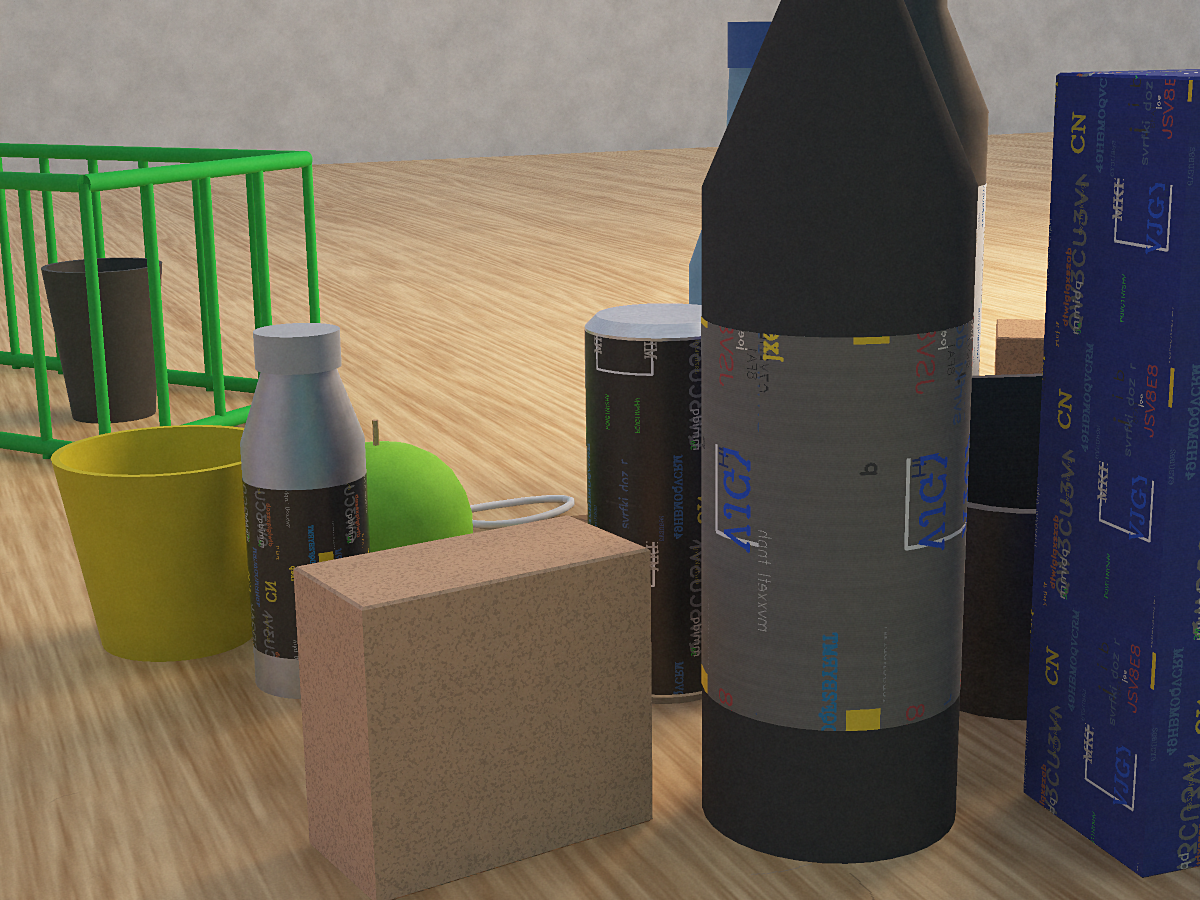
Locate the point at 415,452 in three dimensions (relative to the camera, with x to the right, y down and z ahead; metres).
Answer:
(-0.073, 0.001, 0.693)

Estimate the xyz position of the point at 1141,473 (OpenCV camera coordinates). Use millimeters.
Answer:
(144, 6, 461)

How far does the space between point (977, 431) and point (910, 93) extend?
36.3cm

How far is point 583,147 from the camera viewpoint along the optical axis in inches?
130.36

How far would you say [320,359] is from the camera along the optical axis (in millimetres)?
598

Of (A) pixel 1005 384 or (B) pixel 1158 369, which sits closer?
(B) pixel 1158 369

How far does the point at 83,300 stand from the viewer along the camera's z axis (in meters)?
1.03

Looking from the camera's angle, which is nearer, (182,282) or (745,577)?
(745,577)

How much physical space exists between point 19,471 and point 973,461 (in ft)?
1.67

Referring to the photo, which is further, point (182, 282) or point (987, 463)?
point (182, 282)

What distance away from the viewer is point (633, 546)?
1.638 feet

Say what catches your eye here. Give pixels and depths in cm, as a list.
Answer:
- box [474,701]: 47.4 cm

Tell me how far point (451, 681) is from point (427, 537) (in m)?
0.21

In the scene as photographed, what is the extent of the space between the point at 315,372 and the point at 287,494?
4.3cm

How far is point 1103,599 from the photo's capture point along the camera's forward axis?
483 mm

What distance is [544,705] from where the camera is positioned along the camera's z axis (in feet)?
1.60

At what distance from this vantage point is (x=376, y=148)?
3157 mm

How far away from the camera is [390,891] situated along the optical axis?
47.1cm
